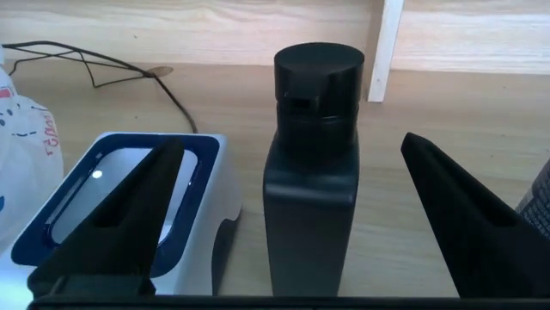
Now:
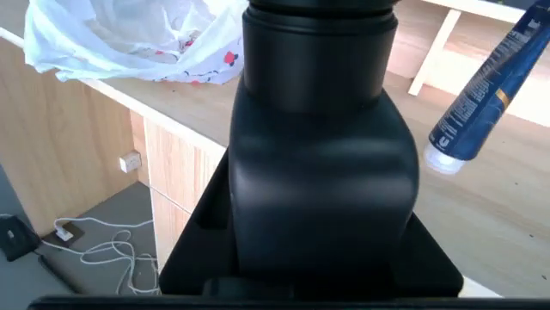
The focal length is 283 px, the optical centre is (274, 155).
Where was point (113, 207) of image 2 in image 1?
out of view
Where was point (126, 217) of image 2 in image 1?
out of view
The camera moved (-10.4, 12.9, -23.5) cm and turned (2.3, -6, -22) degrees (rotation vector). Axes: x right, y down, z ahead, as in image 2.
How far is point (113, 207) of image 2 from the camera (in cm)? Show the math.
Same point in image 1: out of view, so can't triangulate
Estimated depth ≈ 126.8 cm
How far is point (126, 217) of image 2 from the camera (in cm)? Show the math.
Same point in image 1: out of view, so can't triangulate
Estimated depth ≈ 124.2 cm
